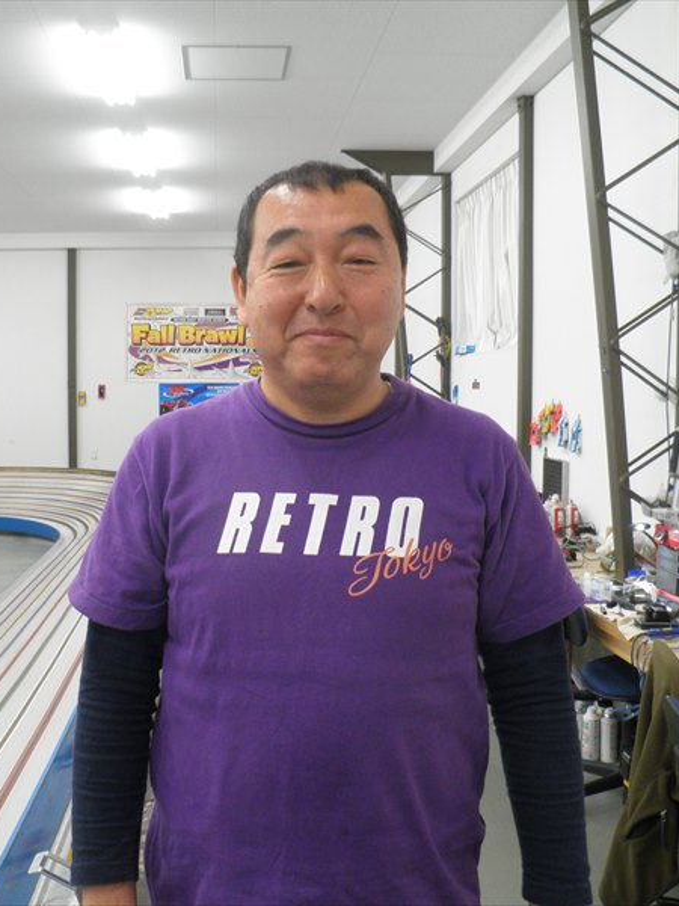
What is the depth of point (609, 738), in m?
3.692
